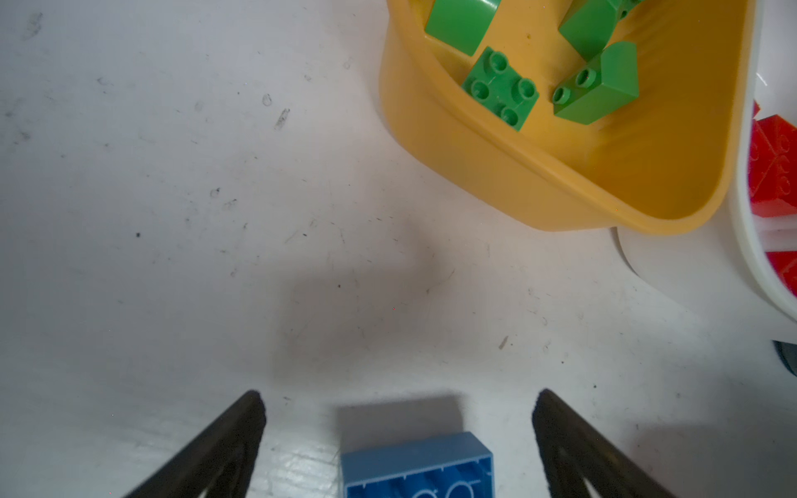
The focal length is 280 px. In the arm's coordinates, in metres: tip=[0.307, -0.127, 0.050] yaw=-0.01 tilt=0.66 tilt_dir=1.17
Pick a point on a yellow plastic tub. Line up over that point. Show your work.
Yellow plastic tub: pixel (640, 170)
Going straight down, the gripper lands at: (369, 369)
Offset right in the image ≈ 0.138 m
Offset up in the image ≈ 0.093 m
Image right, in the arm's axes = (cos(yaw), sin(yaw)) = (cos(-0.01), sin(-0.01)) = (1.000, -0.010)
Image up, in the arm's axes = (-sin(yaw), cos(yaw)) = (0.010, 1.000)
Move = offset right × image right + offset up × image up = 0.138 × (1.000, -0.010) + 0.093 × (0.010, 1.000) = (0.139, 0.092) m
Target = tip + move = (0.307, -0.127) + (0.139, 0.092) = (0.446, -0.035) m
Distance to move = √(0.139² + 0.092²) = 0.167 m
Lined up to begin with (within 0.02 m)? 0.167 ≥ 0.02, so no
